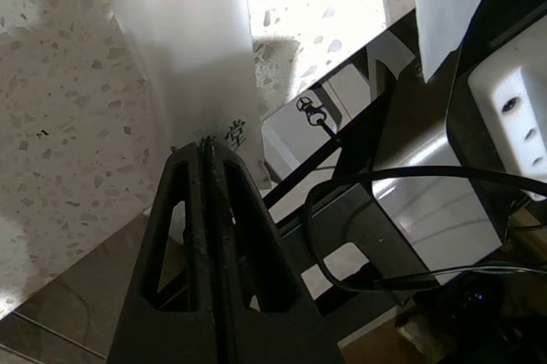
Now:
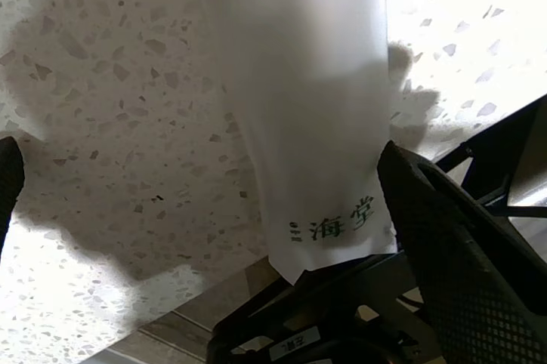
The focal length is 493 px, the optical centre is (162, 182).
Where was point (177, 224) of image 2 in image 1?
[64, 165]
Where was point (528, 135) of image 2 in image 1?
[383, 124]
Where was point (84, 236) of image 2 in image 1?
out of view
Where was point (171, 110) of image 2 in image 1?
[53, 31]
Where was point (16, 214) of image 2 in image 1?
out of view
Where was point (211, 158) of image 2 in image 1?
[94, 88]
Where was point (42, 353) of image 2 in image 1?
out of view
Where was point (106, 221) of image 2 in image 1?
out of view
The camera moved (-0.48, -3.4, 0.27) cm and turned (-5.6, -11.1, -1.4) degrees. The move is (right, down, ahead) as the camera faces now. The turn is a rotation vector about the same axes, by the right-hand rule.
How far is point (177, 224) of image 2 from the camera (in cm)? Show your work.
Match in image 1: (64, 165)
Lens distortion: small
With the camera's turn undone = (64, 165) rotated by (5.6, 11.1, 1.4) degrees = (161, 116)
Shift in y = 116 - 224 = -108 px
Pixels from centre = 116 - 182 = -66 px
Depth = (focal length * move down - pixels from centre * move ahead) / shift = (493 * (-3.4) - (-66) * 0.27) / (-108) = (-1676.2 - (-17.82)) / (-108) = -1658.38 / (-108) = 15.4 cm
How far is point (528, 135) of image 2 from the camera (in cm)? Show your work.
Match in image 1: (383, 124)
Lens distortion: small
With the camera's turn undone = (383, 124) rotated by (5.6, 11.1, 1.4) degrees = (518, 72)
Shift in y = 72 - 135 = -63 px
Pixels from centre = 72 - 182 = -110 px
Depth = (focal length * move down - pixels from centre * move ahead) / shift = (493 * (-3.4) - (-110) * 0.27) / (-63) = (-1676.2 - (-29.7)) / (-63) = -1646.5 / (-63) = 26.1 cm
